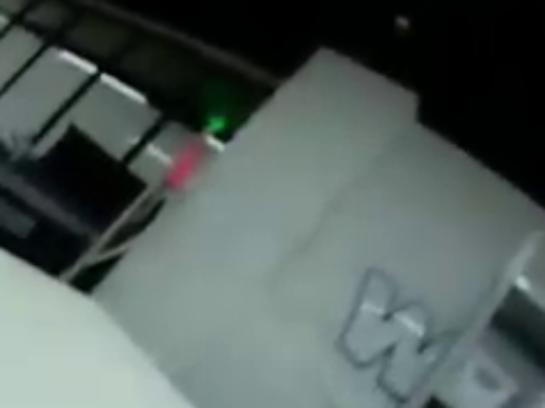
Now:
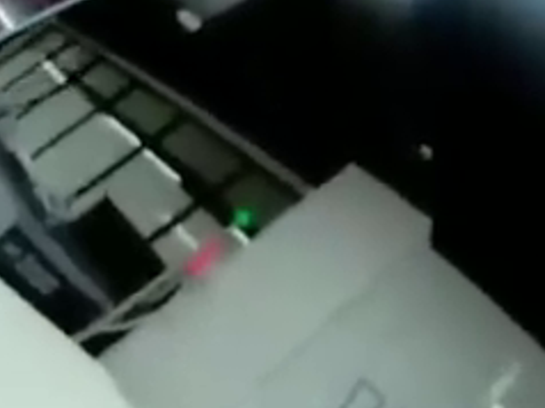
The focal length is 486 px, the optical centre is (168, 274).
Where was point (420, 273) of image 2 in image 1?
[414, 153]
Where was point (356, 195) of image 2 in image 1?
[332, 80]
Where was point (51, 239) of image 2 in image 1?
[19, 177]
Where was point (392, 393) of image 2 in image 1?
[407, 279]
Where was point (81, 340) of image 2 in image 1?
[69, 278]
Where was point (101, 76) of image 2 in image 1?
[46, 12]
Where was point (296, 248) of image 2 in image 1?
[278, 143]
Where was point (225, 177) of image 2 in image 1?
[190, 87]
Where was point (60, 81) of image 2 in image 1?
[4, 24]
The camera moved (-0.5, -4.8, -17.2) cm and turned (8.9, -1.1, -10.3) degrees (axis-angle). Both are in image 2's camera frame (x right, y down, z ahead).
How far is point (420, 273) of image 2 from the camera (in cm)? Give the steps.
Match in image 1: (414, 153)
Lens distortion: too large to triangulate
Depth ≈ 282.1 cm
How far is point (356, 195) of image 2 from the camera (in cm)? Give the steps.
Match in image 1: (332, 80)
Lens distortion: too large to triangulate
Depth ≈ 302.0 cm
